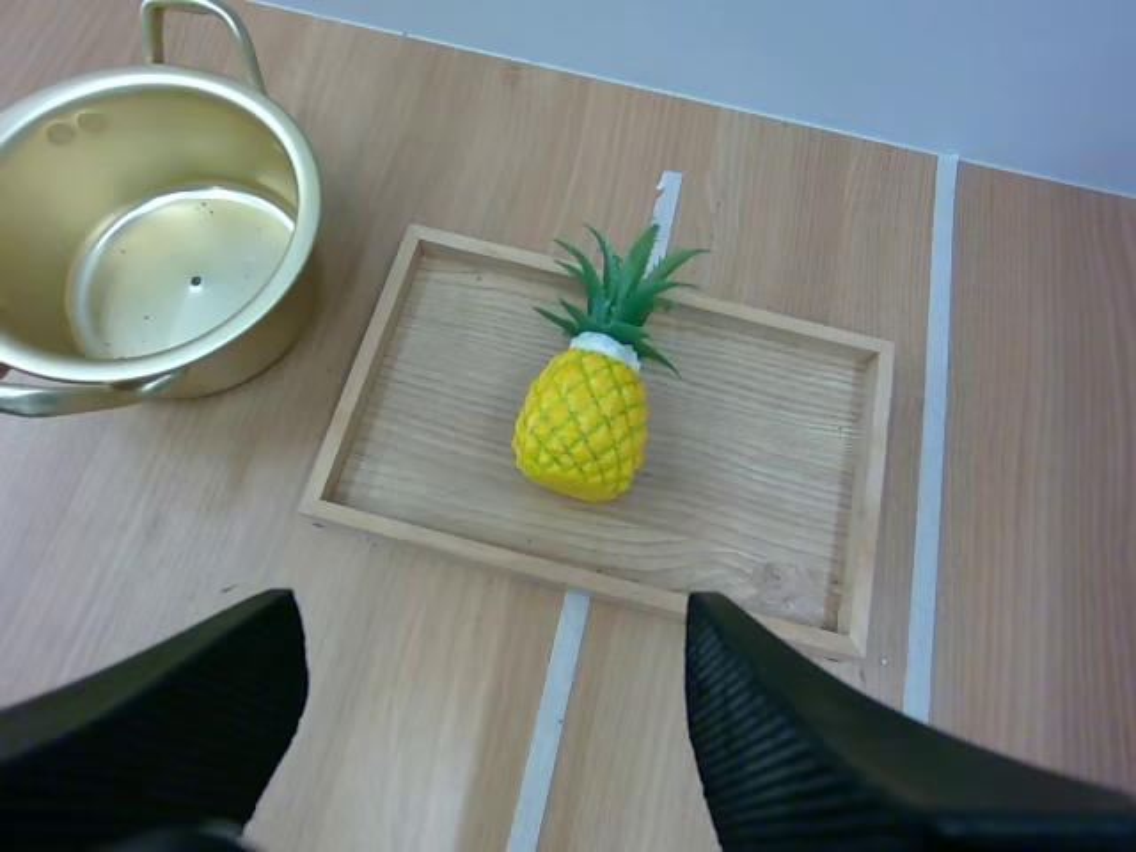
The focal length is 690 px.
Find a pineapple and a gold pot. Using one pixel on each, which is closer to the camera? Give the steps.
Pineapple: at (581, 425), depth ≈ 28.5 cm
Gold pot: at (160, 185), depth ≈ 36.4 cm
Compare the depths: 28.5 < 36.4
Closer to the camera: pineapple
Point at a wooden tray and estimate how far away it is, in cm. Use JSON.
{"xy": [751, 504], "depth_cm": 33.6}
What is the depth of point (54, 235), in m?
0.339
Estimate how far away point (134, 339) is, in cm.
35.0
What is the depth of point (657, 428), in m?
0.346
